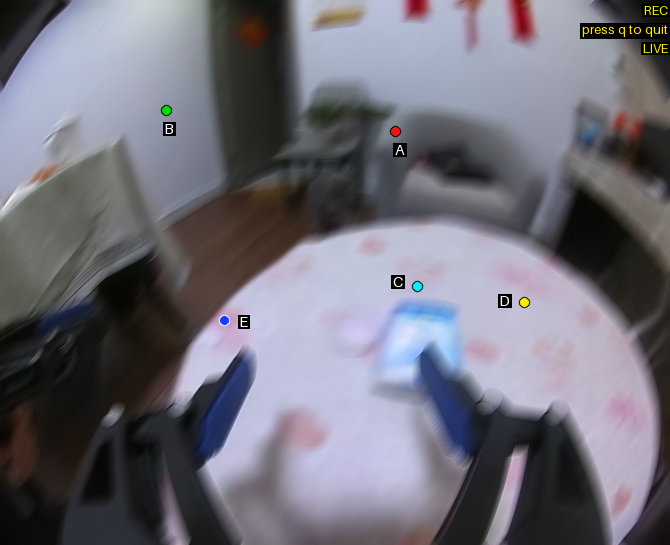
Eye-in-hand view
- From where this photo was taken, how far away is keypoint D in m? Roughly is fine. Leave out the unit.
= 0.21
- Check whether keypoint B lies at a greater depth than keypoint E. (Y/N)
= Y
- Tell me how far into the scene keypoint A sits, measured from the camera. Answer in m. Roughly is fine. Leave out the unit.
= 0.89
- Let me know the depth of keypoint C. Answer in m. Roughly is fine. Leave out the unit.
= 0.24
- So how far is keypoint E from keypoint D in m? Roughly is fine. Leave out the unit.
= 0.29
